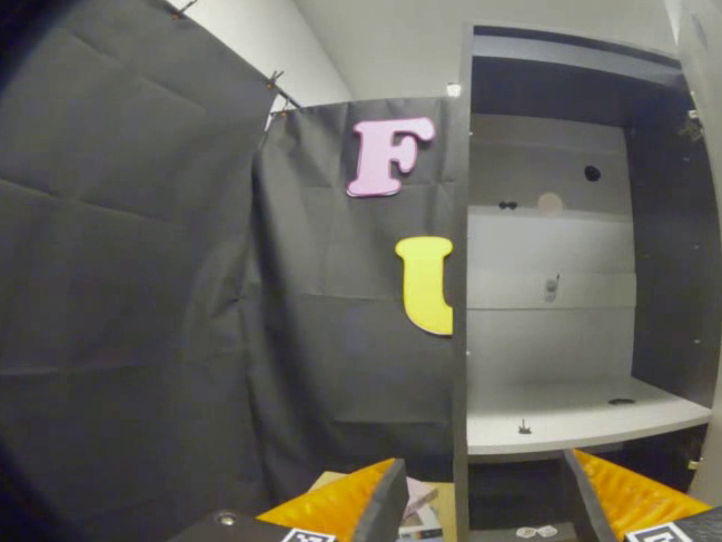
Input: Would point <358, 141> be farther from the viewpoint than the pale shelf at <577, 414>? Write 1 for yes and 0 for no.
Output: 1
